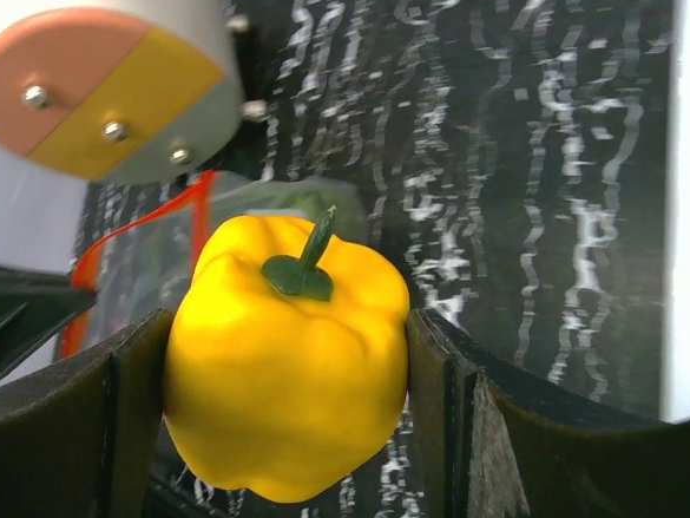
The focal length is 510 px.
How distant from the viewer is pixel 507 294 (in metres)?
0.379

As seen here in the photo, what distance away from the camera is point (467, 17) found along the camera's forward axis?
1.430 feet

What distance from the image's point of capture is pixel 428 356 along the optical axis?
0.116 m

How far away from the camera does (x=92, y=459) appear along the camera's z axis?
0.084m

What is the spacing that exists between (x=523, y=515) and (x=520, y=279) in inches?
12.77

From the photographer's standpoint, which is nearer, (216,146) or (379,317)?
(379,317)

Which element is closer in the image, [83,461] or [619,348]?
[83,461]

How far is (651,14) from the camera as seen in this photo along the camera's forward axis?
1.165 feet

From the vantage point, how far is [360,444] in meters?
0.135

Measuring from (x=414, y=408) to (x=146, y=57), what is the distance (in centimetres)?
39.4

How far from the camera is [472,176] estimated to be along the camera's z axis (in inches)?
16.16

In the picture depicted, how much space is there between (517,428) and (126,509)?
0.080 meters

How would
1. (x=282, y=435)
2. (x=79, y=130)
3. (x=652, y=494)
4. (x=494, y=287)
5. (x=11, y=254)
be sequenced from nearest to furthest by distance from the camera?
(x=652, y=494), (x=282, y=435), (x=494, y=287), (x=79, y=130), (x=11, y=254)

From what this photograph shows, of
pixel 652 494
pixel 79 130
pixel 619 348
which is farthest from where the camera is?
pixel 79 130

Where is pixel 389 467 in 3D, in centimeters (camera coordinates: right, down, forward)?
(3.5, 16.6, 40.9)

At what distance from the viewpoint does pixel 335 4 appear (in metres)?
0.525

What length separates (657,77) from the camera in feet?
1.139

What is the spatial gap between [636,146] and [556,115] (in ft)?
0.196

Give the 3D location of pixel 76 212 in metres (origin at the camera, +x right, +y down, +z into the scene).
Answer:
(-0.416, -0.071, 0.768)

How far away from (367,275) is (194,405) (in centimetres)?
6.0

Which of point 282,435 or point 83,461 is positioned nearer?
point 83,461

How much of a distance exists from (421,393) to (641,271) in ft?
0.890

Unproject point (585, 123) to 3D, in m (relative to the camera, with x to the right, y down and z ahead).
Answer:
(0.169, -0.096, 0.368)
